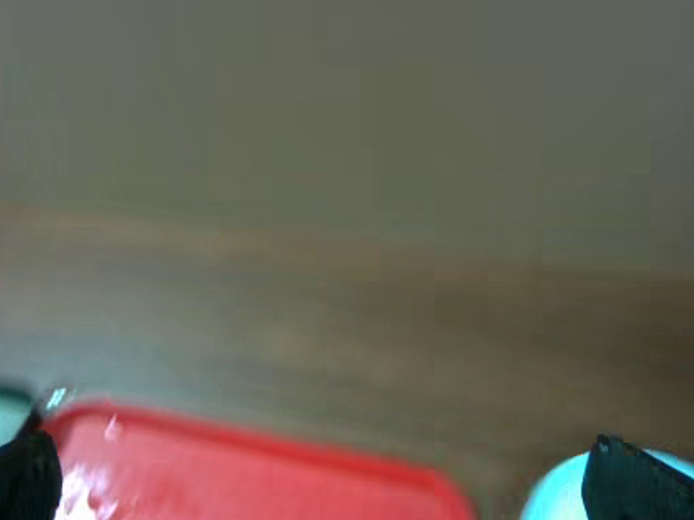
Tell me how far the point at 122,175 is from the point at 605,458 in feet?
2.21

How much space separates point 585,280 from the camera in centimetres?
61.3

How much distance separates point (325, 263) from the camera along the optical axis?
64.9 cm

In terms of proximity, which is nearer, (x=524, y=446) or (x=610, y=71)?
(x=610, y=71)

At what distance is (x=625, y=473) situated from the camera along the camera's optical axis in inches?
3.34

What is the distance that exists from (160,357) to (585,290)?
1.518ft

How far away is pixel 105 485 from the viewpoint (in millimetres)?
481

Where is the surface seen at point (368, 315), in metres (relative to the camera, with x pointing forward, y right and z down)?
(0.595, 0.022, 0.060)

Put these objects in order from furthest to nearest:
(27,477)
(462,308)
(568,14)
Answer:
(462,308)
(568,14)
(27,477)

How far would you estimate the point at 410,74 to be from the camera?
1.581 feet

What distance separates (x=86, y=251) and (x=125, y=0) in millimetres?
326

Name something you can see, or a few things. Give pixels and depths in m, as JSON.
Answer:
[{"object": "pale turquoise plate", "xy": [555, 514], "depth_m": 0.436}]

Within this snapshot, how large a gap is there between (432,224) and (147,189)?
35.4 cm

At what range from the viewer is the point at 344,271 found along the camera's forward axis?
2.098ft

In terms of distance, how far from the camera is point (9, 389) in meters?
0.54

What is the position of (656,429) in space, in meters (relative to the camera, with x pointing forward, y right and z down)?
(0.498, 0.275, 0.152)

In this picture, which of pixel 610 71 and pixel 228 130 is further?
pixel 228 130

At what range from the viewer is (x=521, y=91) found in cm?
47.3
